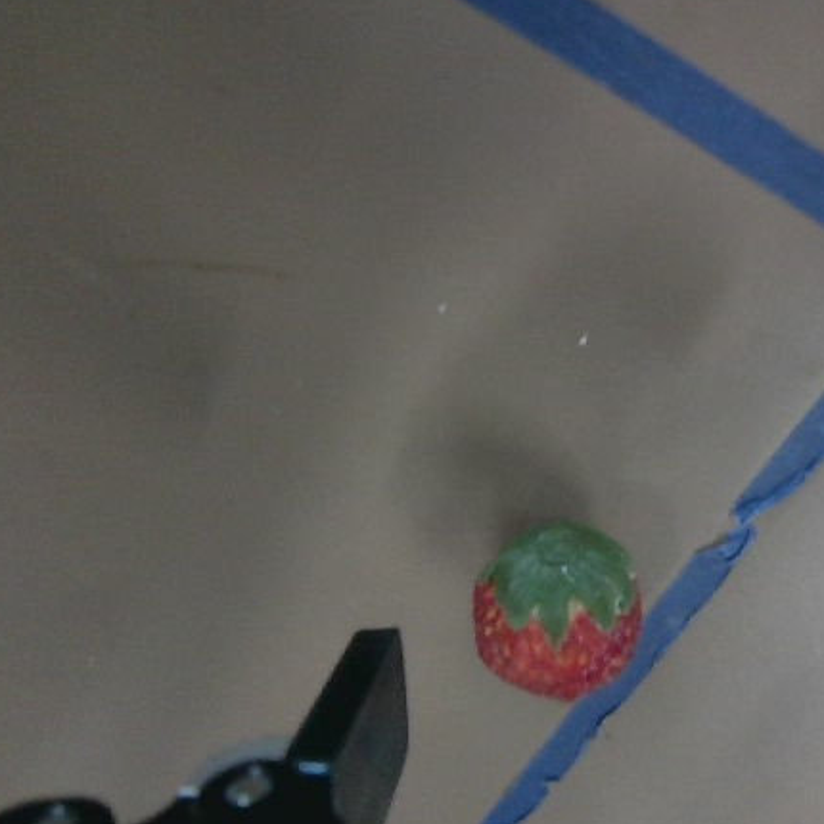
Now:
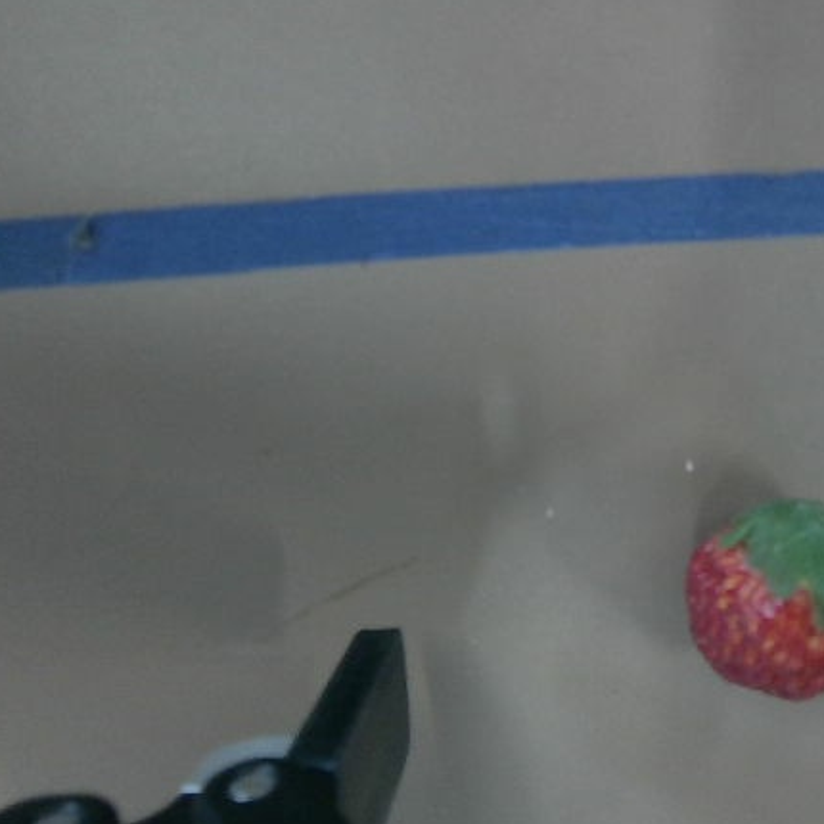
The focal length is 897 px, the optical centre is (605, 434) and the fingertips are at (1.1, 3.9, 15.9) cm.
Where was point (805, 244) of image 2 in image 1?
[787, 212]
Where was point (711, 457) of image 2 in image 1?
[606, 346]
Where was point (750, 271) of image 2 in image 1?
[733, 205]
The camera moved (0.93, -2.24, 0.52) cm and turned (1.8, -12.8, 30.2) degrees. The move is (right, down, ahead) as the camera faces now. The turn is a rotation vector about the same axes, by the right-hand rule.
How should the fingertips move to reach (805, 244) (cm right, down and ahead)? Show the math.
Match in image 1: (787, 212)
Lens distortion: small
Without the rotation = (787, 212) rotated by (-1.8, 12.8, -30.2) degrees = (856, 112)
Shift in y = 112 - 244 = -132 px
Pixels from centre = 112 - 434 = -322 px
Depth = (focal length × move down - pixels from centre × move ahead) / shift = (897 × (-2.24) - (-322) × 0.52) / (-132) = (-2009.28 - (-167.44)) / (-132) = -1841.84 / (-132) = 14.0 cm
Right of the camera = (x - centre x) × depth / focal length = (805 - 605) × 14.0 / 897 = 3.1 cm
Down from the camera = (y - centre y) × depth / focal length = (244 - 434) × 14.0 / 897 = -3.0 cm
From the fingertips = (right, down, depth) - fingertips = (3.1, -3.0, 14.0) - (1.1, 3.9, 15.9) = (2.0, -6.9, -1.9) cm
Is that point where the fingertips would close? no
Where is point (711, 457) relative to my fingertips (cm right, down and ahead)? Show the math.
Match in image 1: (606, 346)
Lens distortion: small
Without the rotation = (606, 346) rotated by (-1.8, 12.8, -30.2) degrees = (762, 331)
Shift in y = 331 - 457 = -126 px
Pixels from centre = 331 - 434 = -103 px
Depth = (focal length × move down - pixels from centre × move ahead) / shift = (897 × (-2.24) - (-103) × 0.52) / (-126) = (-2009.28 - (-53.56)) / (-126) = -1955.72 / (-126) = 15.5 cm
Right of the camera = (x - centre x) × depth / focal length = (711 - 605) × 15.5 / 897 = 1.8 cm
Down from the camera = (y - centre y) × depth / focal length = (457 - 434) × 15.5 / 897 = 0.4 cm
From the fingertips = (right, down, depth) - fingertips = (1.8, 0.4, 15.5) - (1.1, 3.9, 15.9) = (0.7, -3.5, -0.4) cm
Is that point where the fingertips would close? no
